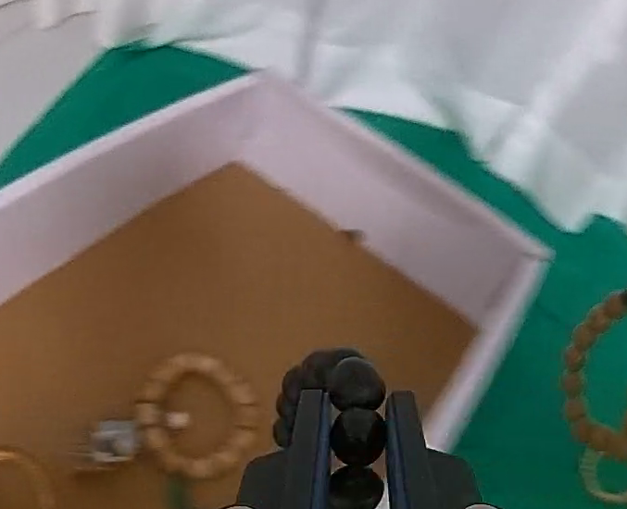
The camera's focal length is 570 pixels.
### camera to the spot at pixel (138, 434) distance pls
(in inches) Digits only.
13.8

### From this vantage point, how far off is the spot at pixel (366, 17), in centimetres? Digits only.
61.7

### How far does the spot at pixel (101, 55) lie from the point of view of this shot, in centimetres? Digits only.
66.0

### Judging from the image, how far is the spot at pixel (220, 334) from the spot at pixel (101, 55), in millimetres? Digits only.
437

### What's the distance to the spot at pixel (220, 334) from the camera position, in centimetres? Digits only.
43.0

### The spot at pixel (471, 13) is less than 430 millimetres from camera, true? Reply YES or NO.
NO

